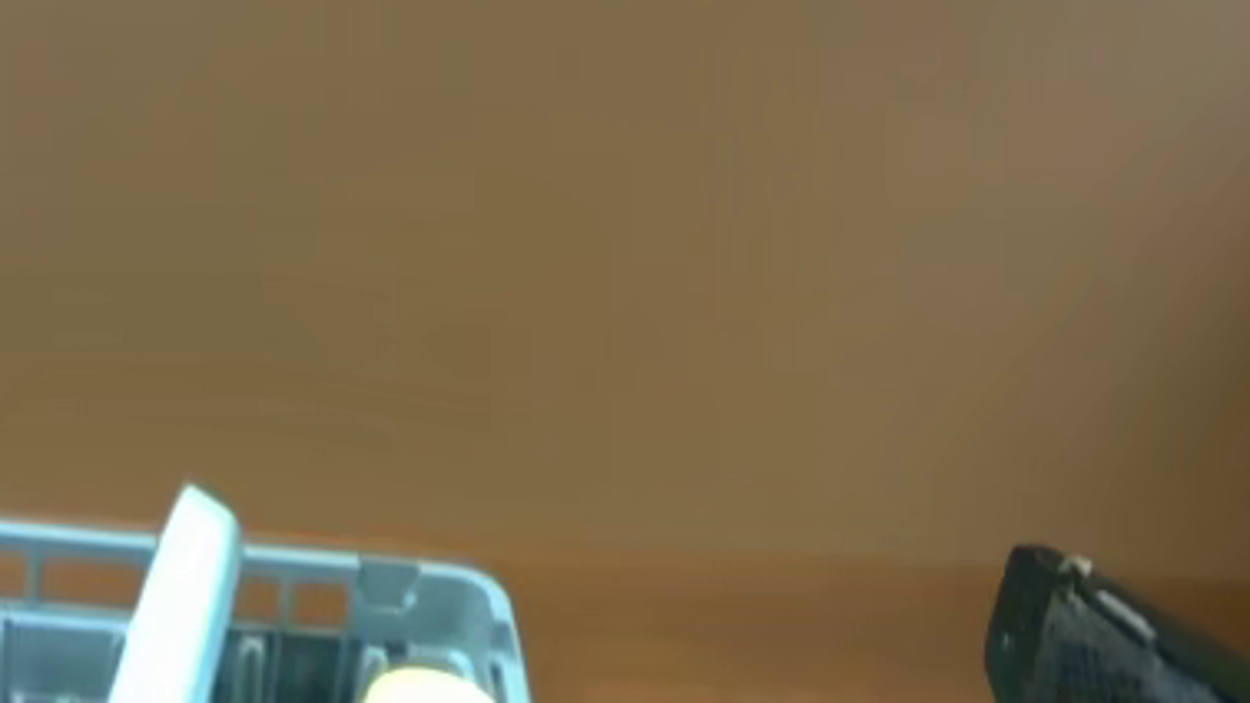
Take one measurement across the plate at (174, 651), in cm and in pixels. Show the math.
Actual span ≈ 2.5 cm
Opposite edges: (124, 646), (214, 671)
Span in pixels = √((214 - 124)² + (671 - 646)²) = 93 px
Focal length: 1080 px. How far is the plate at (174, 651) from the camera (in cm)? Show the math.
Distance = focal length × actual span / span in pixels = 1080 × 2.5 / 93 = 29.0 cm
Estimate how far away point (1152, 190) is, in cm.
72.6
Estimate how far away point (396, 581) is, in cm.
50.5
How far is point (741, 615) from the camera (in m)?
0.686
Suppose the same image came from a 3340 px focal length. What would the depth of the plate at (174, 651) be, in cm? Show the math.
Distance = focal length × actual span / span in pixels = 3340 × 2.5 / 93 = 89.8 cm
